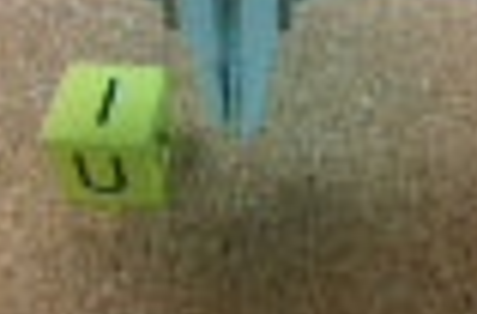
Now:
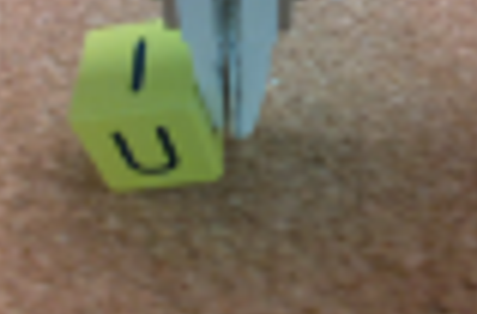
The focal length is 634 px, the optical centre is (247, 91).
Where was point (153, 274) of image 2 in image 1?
out of view
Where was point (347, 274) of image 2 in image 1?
[53, 244]
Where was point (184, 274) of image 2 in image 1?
out of view
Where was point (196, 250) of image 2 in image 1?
out of view
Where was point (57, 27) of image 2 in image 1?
out of view
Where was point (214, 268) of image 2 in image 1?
out of view
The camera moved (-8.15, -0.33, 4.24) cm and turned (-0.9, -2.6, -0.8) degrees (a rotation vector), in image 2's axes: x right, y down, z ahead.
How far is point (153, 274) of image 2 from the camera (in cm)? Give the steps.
Same point in image 1: out of view, so can't triangulate
Depth by eye ≈ 17.2 cm
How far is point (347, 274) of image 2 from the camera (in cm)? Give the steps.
Same point in image 1: (53, 244)
Lens distortion: small
With the camera's turn undone = (53, 244) rotated by (0.9, 2.6, 0.8) degrees = (83, 229)
Shift in x = 83 - 347 = -264 px
Pixels from centre = 83 - 247 = -164 px
Depth = (focal length × move right - pixels from centre × move ahead) / shift = (634 × (-8.15) - (-164) × 4.24) / (-264) = (-5167.1 - (-695.36)) / (-264) = -4471.74 / (-264) = 16.9 cm
